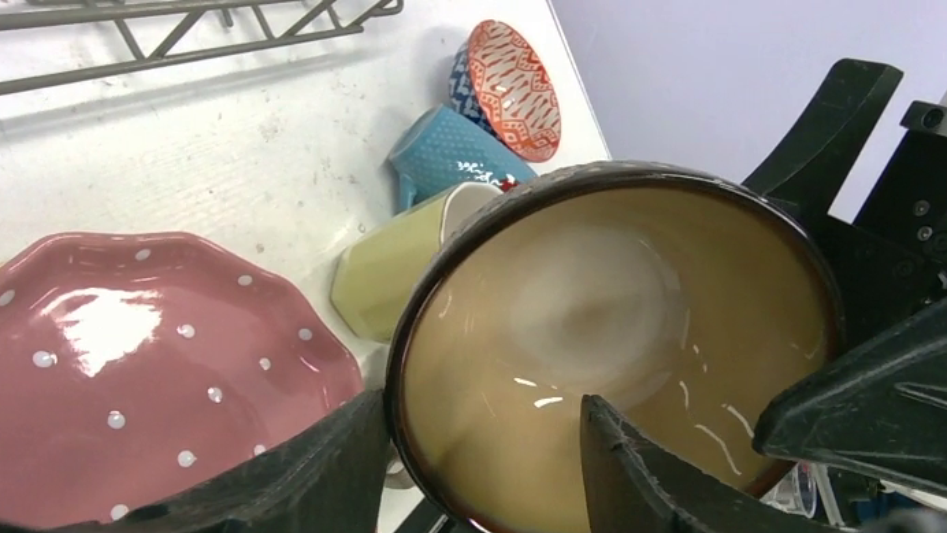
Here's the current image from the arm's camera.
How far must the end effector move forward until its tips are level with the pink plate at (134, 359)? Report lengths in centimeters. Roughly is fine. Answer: Still 6 centimeters.
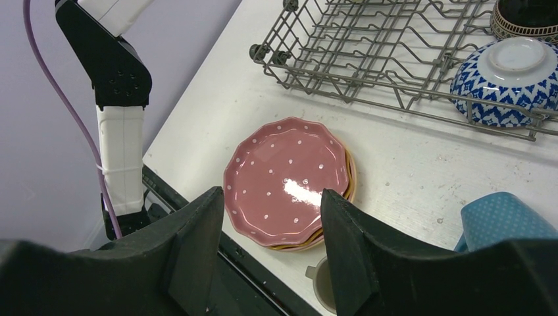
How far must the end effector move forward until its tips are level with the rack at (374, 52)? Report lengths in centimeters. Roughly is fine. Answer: Still 37 centimeters.
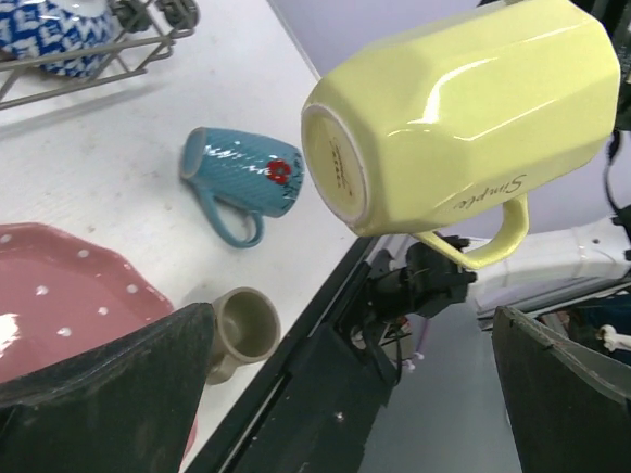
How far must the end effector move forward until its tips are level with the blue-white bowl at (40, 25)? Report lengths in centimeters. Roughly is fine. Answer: Still 27 centimeters.
